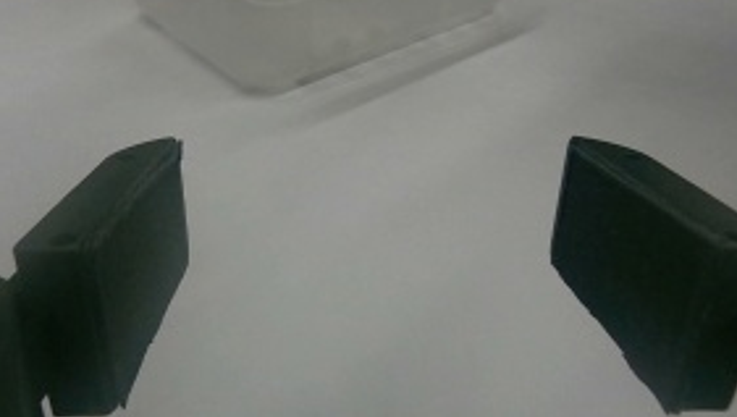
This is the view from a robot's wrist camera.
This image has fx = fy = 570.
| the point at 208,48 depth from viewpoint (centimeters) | 30 |
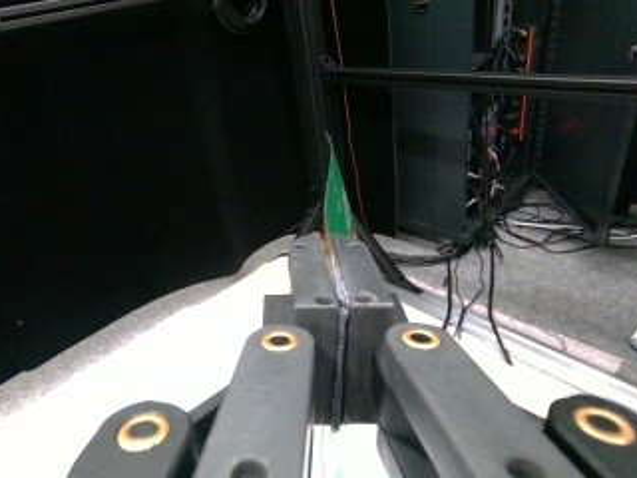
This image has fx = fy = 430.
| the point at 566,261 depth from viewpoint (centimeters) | 161 |
